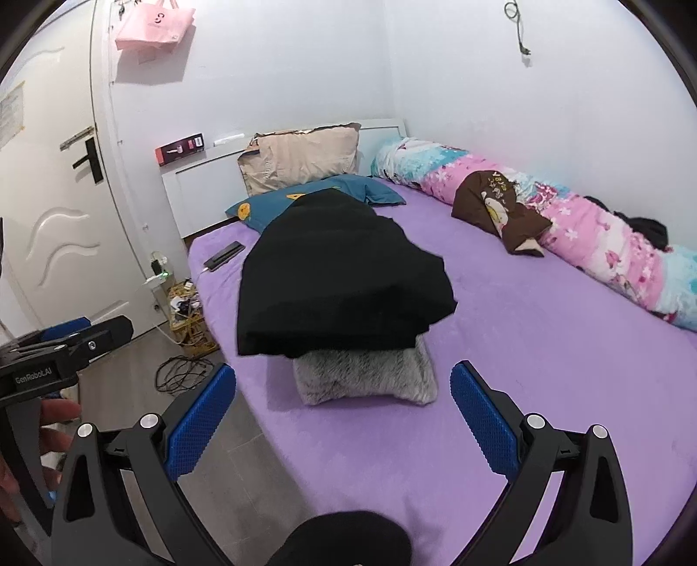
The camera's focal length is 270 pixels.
**Question:** Measure how far the spot at (393, 195) and the spot at (272, 242) are from each other.
A. 883.7 cm
B. 190.3 cm
C. 88.3 cm
D. 410.1 cm
**Answer:** C.

**Question:** Less than 70 cm between the lens and the spot at (214, 223)?
A. Yes
B. No
**Answer:** B.

**Question:** Camera-to-spot at (417, 377) range?
A. 29.7 cm
B. 42.2 cm
C. 20.9 cm
**Answer:** B.

**Question:** Not the pixel distance, the real one: how far is the spot at (129, 411) from the spot at (417, 377)?
A. 74.0 cm
B. 128.0 cm
**Answer:** B.

